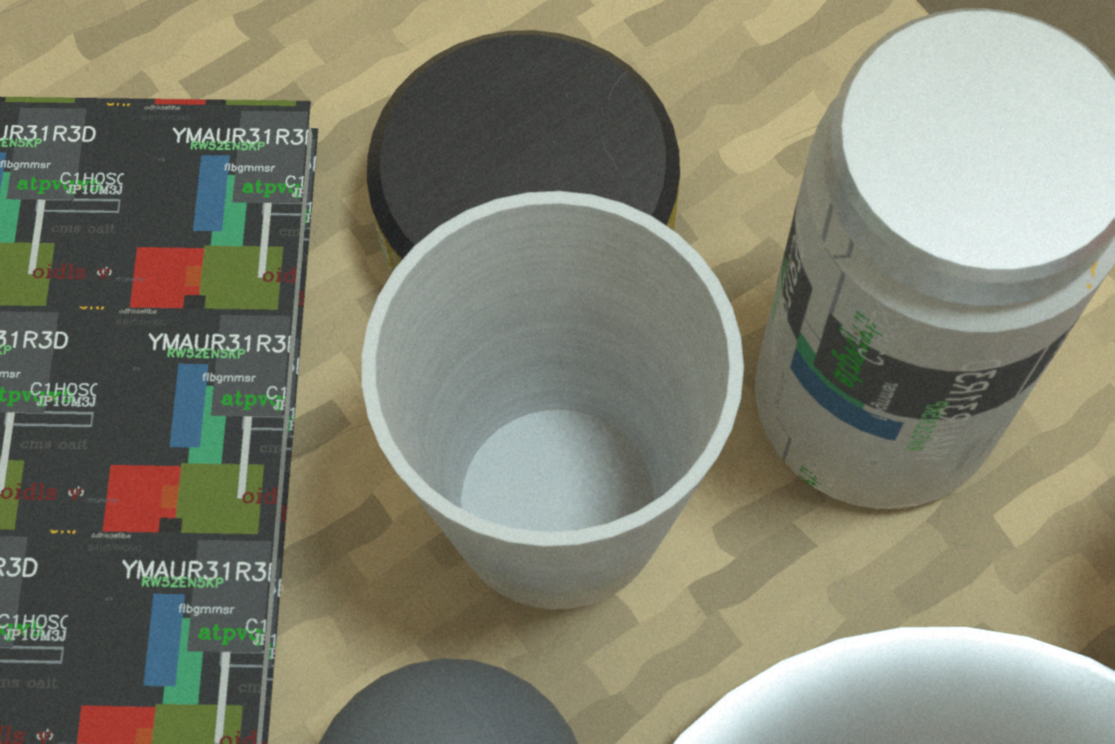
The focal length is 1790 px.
> Is the jar at column 937, row 253 less than 160mm away from where the picture was taken? Answer yes or no.
No
> In this photo, does the cup at column 553, row 388 lie less than 200mm from the point the shot was taken from? Answer yes or no.
No
> Report the depth value at the point at column 490, row 199. No need to be exact. Reply in plain English.
The point at column 490, row 199 has a depth from the camera of 475mm.
> From this vantage point, how far off is the point at column 587, row 554? No need to be exact. Reply in plain English.
The point at column 587, row 554 appears at a camera distance of 385mm.
